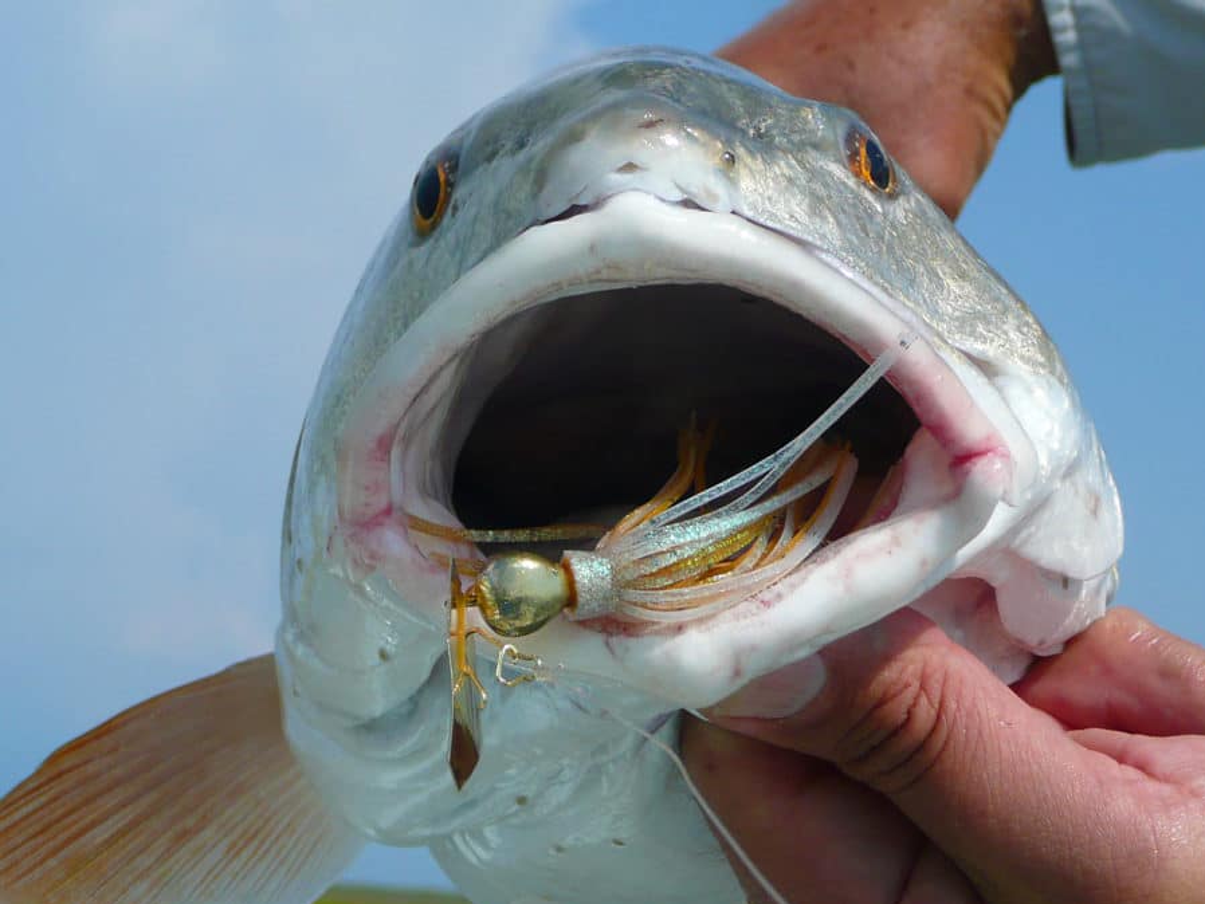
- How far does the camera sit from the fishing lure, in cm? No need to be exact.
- 32 cm
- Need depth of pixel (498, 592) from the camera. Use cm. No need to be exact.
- 31 cm
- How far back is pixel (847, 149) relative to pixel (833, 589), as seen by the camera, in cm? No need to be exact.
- 6 cm
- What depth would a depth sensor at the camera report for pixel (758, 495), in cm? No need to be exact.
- 34 cm
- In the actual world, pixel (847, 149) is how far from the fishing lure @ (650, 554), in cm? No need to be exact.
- 10 cm
